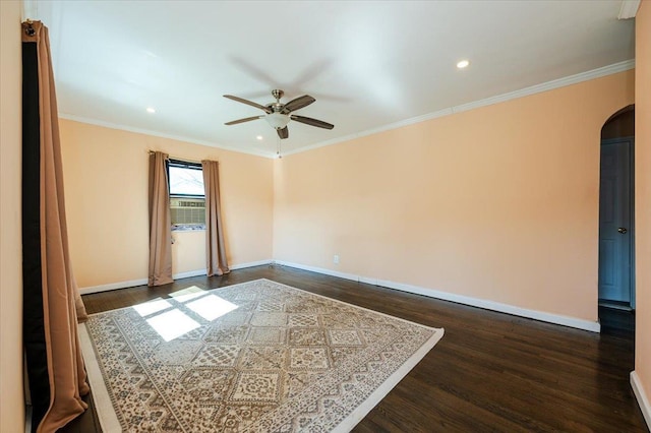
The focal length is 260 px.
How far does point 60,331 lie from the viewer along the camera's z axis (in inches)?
59.3

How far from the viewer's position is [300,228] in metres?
5.72

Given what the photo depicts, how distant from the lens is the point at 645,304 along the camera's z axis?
1.61 meters

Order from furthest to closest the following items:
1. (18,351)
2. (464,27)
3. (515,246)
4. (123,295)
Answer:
(123,295)
(515,246)
(464,27)
(18,351)

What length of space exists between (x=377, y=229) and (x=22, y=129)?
3.98 meters

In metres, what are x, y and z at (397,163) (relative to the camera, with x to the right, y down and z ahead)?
(1.15, -0.86, 4.13)

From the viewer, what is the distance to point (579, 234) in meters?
2.72

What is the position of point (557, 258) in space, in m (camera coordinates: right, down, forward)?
(2.56, 0.47, 2.83)

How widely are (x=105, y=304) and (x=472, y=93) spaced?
17.8 feet

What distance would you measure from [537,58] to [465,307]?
9.27 ft

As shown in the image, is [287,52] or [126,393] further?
[287,52]

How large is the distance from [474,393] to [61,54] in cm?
436

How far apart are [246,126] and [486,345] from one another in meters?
4.27

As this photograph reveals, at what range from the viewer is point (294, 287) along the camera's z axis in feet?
13.9

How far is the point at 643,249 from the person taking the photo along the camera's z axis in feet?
5.37

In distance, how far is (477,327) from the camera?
2746mm

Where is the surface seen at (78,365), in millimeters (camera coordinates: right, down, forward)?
(-1652, 998, 1721)

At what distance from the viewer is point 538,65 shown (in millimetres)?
2525

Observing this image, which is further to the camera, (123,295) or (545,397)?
(123,295)

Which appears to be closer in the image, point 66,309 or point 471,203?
point 66,309

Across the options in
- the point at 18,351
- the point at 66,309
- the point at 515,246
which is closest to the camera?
the point at 18,351

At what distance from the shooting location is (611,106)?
2566 millimetres

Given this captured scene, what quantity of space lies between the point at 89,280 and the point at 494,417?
5.17 metres
